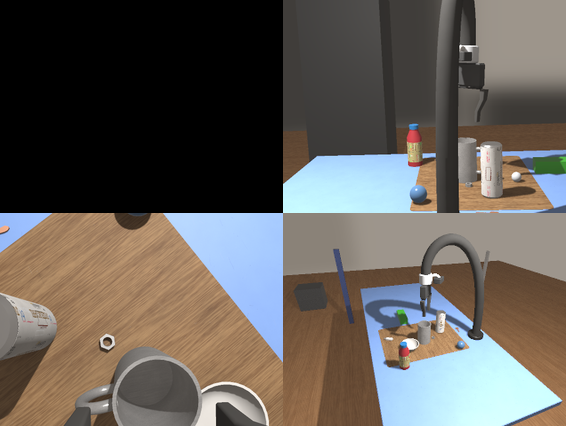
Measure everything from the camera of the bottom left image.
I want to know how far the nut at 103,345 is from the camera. 32.5 centimeters
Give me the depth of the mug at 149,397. 33.2 centimeters
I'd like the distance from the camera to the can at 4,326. 19.6 centimeters
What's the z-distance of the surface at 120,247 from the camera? 33.9 centimeters
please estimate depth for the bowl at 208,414 33.6 centimeters
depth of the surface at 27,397 32.5 centimeters
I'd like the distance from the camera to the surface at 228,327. 34.6 centimeters
